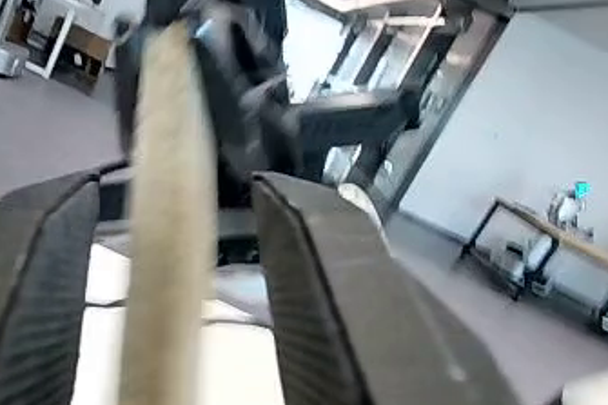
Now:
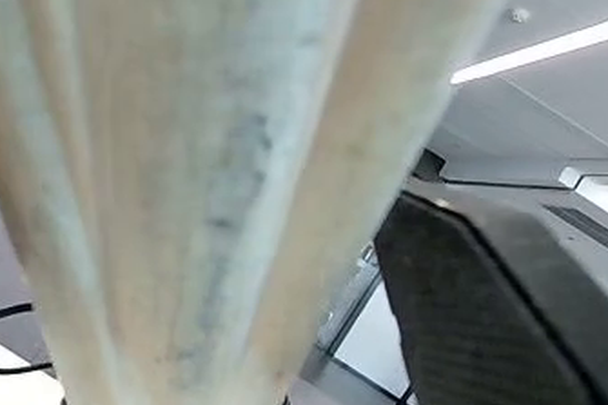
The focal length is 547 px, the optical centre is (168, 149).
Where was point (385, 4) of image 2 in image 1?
moved
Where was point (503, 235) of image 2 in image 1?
on the gripper
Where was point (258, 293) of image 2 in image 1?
out of view
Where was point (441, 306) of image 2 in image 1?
on the gripper
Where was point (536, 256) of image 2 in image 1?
on the gripper
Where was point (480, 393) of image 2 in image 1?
on the gripper
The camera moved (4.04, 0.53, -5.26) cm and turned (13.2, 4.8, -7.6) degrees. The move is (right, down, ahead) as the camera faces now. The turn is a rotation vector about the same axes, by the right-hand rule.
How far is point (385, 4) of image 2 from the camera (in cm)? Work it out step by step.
Match in image 1: it moved, so can't triangulate
Depth ≈ 5.5 cm
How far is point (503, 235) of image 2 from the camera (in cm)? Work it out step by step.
Match in image 1: it moves with the camera, so can't triangulate
Depth ≈ 6.5 cm
